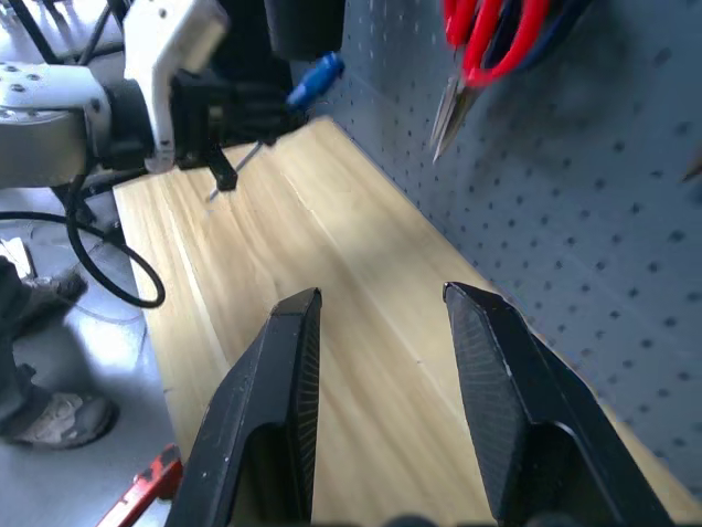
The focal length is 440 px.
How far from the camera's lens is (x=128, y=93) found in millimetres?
254

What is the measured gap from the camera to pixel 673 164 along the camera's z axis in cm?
21.0

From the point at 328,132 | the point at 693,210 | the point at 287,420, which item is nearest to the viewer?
the point at 287,420

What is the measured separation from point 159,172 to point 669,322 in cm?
33.0

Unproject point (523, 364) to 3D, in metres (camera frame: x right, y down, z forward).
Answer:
(0.027, 0.016, 0.069)

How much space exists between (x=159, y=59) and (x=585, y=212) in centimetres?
27.1

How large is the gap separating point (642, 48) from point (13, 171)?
32.0cm

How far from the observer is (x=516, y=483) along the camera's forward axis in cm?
6.6

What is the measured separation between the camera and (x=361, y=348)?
380 millimetres

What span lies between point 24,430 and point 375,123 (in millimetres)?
975

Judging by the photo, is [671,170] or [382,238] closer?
[671,170]

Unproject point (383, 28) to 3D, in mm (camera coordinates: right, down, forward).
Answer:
(30, -215, 395)

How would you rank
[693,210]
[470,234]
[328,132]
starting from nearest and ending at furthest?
[693,210], [470,234], [328,132]

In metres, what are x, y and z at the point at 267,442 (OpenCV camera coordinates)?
(-0.012, 0.026, 0.063)

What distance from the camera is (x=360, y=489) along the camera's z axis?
1.008ft

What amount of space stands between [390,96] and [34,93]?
11.99 inches

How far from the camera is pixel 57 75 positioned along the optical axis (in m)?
0.241

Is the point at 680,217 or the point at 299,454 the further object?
the point at 680,217

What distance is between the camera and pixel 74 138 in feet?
0.783

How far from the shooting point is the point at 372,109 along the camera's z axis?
487 millimetres

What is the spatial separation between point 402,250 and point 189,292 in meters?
0.218

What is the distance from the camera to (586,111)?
0.782 ft

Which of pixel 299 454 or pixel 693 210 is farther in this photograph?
pixel 693 210
